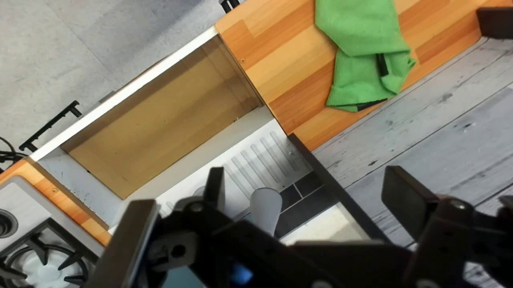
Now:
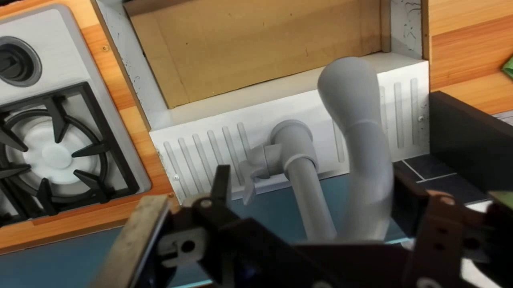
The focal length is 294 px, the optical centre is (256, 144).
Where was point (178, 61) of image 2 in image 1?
[114, 166]
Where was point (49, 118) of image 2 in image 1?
[33, 251]
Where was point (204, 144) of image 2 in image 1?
hidden
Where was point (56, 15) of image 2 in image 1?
[14, 185]
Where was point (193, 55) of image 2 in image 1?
[124, 158]
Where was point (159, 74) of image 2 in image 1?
[105, 179]
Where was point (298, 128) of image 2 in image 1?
hidden
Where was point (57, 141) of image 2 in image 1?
[44, 263]
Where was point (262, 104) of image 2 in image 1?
[176, 184]
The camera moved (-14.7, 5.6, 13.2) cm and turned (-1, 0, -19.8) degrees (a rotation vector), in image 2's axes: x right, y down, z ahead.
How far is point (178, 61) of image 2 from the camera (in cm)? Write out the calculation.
In image 1: (114, 166)
Lens distortion: small
With the camera's turn undone = (114, 166) rotated by (1, 0, 19.8) degrees = (116, 112)
Parallax in x = 116 − 178 = -62 px
Pixels from centre = 116 − 256 = -140 px
Depth = (focal length × move right − pixels from centre × move ahead) ÷ parallax = (294 × (-14.7) − (-140) × 13.2) ÷ (-62) = (-4321.8 − (-1848)) ÷ (-62) = -2473.8 ÷ (-62) = 39.9 cm
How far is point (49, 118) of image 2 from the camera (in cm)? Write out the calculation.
In image 1: (33, 251)
Lens distortion: small
With the camera's turn undone = (33, 251) rotated by (1, 0, 19.8) degrees = (12, 164)
Parallax in y = 164 − 118 = 46 px
Pixels from centre = 164 − 144 = 20 px
Depth = (focal length × move down − pixels from centre × move ahead) ÷ parallax = (294 × 5.6 − 20 × 13.2) ÷ 46 = (1646.4 − 264) ÷ 46 = 1382.4 ÷ 46 = 30.1 cm
